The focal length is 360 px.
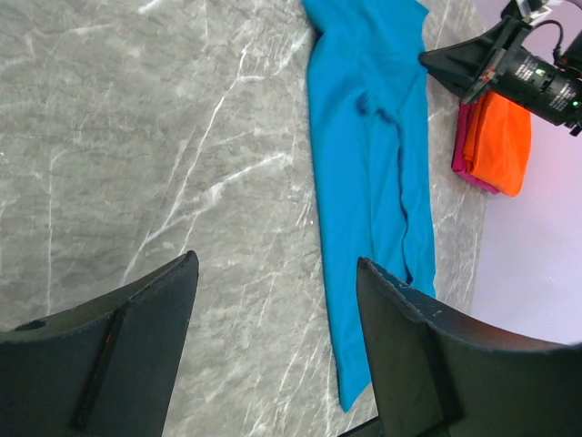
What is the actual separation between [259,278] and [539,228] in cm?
69.4

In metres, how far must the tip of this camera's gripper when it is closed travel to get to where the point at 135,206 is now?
0.13

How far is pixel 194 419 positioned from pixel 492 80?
0.49 m

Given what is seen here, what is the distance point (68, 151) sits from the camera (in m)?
0.21

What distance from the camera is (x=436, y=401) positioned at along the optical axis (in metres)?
0.07

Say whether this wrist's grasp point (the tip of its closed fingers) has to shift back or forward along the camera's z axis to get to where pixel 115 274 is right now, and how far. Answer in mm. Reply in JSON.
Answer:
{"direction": "forward", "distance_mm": 82}

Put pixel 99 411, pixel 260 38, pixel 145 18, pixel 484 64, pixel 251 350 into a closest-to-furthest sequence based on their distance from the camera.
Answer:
1. pixel 99 411
2. pixel 145 18
3. pixel 260 38
4. pixel 251 350
5. pixel 484 64

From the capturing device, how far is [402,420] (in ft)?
0.29

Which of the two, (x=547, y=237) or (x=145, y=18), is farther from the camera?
(x=547, y=237)

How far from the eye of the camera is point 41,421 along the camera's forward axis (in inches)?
2.45

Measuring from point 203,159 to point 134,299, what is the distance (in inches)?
7.53

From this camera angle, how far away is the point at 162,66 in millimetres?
242

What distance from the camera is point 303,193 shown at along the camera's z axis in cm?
35.4

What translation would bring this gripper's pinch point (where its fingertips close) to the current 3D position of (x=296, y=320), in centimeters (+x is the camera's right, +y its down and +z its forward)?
(1.2, 8.3, 21.4)

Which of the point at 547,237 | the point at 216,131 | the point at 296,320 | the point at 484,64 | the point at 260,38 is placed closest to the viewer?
the point at 216,131

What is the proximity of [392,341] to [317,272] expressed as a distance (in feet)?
0.94

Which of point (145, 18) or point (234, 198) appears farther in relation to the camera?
point (234, 198)

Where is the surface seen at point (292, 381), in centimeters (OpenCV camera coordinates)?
(0.3, 16.6, 36.9)

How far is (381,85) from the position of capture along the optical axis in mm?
429

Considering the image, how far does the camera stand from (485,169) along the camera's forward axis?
0.63 meters

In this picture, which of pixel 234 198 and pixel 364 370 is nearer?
pixel 234 198

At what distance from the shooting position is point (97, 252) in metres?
0.22

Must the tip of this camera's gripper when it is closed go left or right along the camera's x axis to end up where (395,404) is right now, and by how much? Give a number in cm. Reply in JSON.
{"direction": "right", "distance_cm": 3.4}

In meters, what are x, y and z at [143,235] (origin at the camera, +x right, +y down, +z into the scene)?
(-0.100, 0.010, 0.243)

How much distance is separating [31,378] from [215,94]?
250 millimetres

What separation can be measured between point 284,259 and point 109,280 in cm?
15.9

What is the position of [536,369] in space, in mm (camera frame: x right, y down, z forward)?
(31, 19, 45)
